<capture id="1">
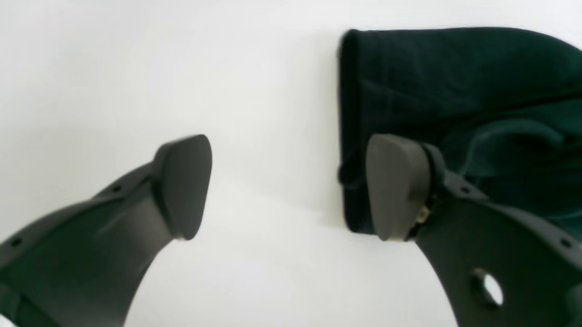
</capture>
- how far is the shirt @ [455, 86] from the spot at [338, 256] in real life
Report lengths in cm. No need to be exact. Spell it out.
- Thirteen centimetres
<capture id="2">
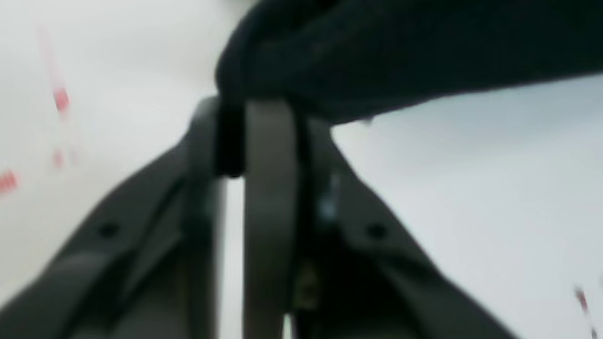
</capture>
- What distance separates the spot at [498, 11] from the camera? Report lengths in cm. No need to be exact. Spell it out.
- Twenty-six centimetres
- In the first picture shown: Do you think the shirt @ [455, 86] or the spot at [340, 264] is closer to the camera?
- The shirt @ [455, 86]
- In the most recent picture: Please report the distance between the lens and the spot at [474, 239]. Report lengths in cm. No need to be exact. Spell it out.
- Twenty-eight centimetres
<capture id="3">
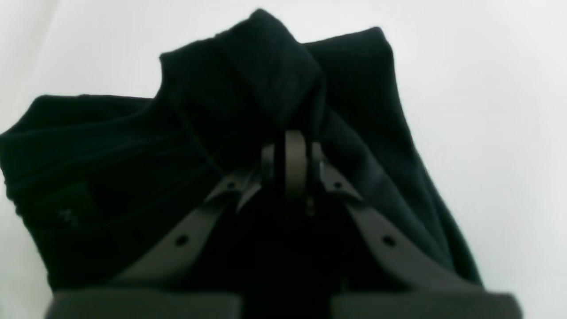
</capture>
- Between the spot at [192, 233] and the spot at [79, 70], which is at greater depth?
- The spot at [79, 70]
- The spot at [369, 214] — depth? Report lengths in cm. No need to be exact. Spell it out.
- Seven centimetres
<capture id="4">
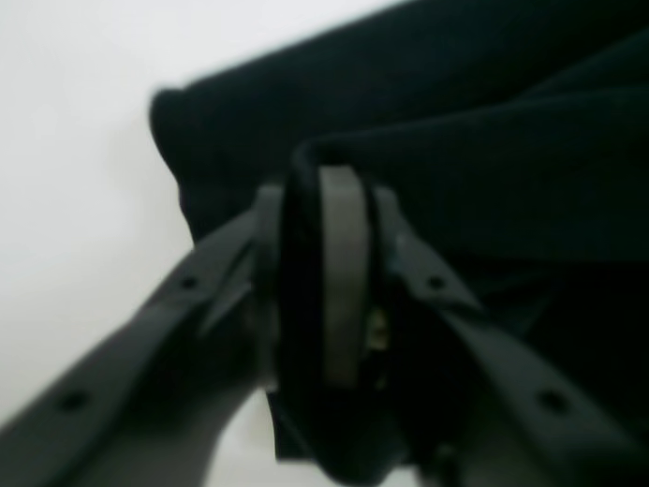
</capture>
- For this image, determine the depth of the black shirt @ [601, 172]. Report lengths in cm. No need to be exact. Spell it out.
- Thirteen centimetres
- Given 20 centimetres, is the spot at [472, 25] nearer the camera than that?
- Yes
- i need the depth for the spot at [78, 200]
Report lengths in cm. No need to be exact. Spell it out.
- Nineteen centimetres
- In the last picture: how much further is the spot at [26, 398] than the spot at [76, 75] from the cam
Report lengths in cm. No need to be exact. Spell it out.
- Three centimetres
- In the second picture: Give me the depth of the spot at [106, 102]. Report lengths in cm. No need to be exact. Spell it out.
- Thirty-four centimetres
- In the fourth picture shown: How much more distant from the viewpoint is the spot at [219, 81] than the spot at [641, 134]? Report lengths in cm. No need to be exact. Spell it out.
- Three centimetres
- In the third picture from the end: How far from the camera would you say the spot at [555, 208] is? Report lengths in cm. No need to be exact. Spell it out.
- Twenty-eight centimetres
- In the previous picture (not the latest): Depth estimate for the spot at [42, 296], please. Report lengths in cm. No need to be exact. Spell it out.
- Sixteen centimetres
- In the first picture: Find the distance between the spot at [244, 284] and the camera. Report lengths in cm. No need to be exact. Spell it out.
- Seventeen centimetres
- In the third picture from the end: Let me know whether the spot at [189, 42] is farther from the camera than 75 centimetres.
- No
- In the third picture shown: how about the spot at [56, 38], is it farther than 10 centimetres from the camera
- Yes
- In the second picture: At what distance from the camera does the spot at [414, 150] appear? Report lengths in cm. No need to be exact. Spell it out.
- Twenty-nine centimetres
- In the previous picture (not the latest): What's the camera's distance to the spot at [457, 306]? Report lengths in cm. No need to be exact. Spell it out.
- Four centimetres
